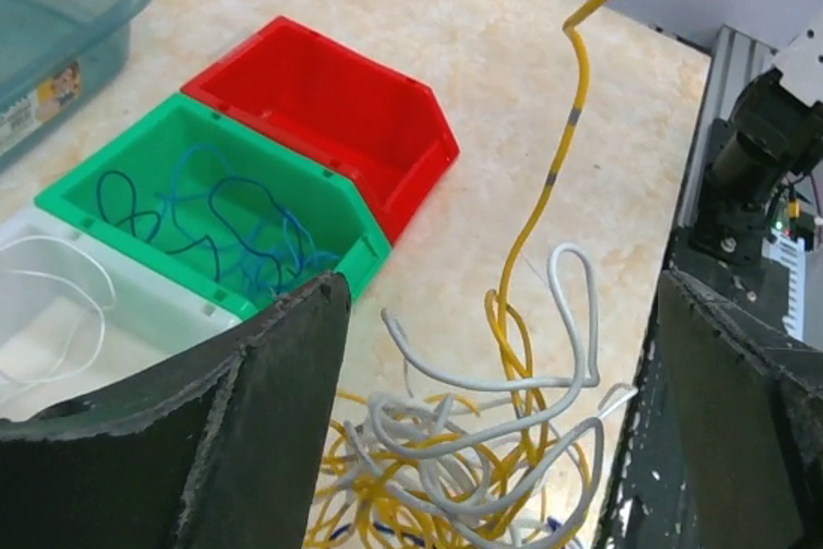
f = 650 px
<question>Work out how far left or right the green plastic bin at column 174, row 194 is from the claw. I need it in centimetres. Reply in plain English.</question>
<answer>Something like 23.1 cm to the left.</answer>
<question>What's the approach distance from the fingertips to the green plastic bin at column 174, row 194? I need it in centimetres. Reply in plain English.</question>
<answer>21.7 cm or so.</answer>
